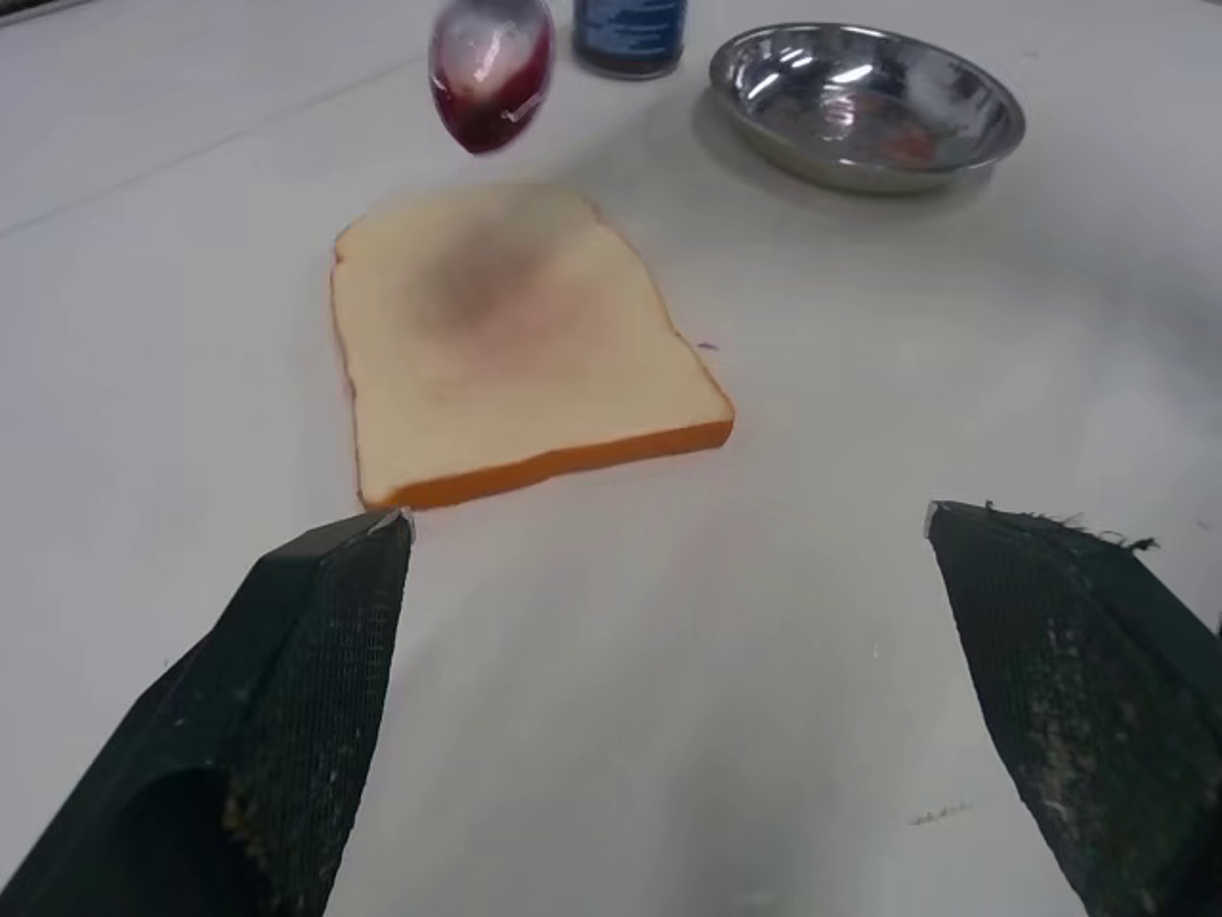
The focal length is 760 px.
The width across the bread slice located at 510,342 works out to 4 inches.
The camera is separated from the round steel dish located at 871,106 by 14 inches.
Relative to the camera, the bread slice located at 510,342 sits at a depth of 9 inches.
